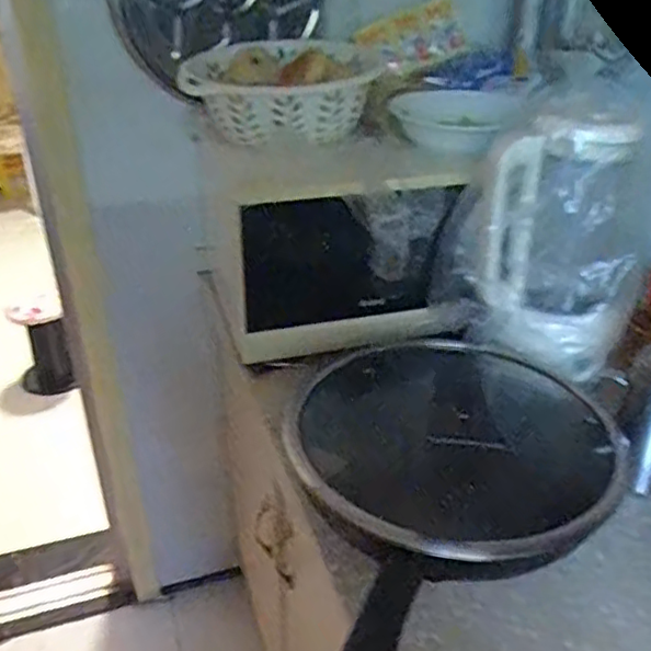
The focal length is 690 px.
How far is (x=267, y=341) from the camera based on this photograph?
914 mm

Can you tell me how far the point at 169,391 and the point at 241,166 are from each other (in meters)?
0.747

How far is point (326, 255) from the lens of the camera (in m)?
0.888

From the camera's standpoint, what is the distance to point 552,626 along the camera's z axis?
1.928 feet

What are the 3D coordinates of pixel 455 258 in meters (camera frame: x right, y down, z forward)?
(0.149, -0.077, 0.788)

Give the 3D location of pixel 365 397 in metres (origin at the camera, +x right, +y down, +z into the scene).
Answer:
(0.047, 0.084, 0.802)

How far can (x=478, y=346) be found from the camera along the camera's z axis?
0.802m

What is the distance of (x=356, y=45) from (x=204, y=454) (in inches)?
37.51

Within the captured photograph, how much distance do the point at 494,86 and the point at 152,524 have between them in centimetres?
116.1

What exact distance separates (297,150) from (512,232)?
0.310 metres

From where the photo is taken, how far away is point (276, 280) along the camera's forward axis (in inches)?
34.68

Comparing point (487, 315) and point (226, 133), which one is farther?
point (226, 133)

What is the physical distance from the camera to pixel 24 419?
2118 mm

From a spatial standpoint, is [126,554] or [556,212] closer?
[556,212]

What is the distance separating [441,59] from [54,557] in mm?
1335

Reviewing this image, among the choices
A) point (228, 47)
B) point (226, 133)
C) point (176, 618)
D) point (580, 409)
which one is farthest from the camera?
point (176, 618)

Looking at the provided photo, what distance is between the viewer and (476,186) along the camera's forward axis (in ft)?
2.512

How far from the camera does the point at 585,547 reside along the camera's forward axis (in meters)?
0.646

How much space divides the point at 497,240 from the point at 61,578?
4.177 ft

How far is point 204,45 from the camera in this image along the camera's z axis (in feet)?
3.439

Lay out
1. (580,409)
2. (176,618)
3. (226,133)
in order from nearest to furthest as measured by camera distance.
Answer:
(580,409)
(226,133)
(176,618)

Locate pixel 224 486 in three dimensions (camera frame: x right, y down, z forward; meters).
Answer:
(-0.230, 0.364, 1.556)

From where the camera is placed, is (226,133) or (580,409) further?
(226,133)
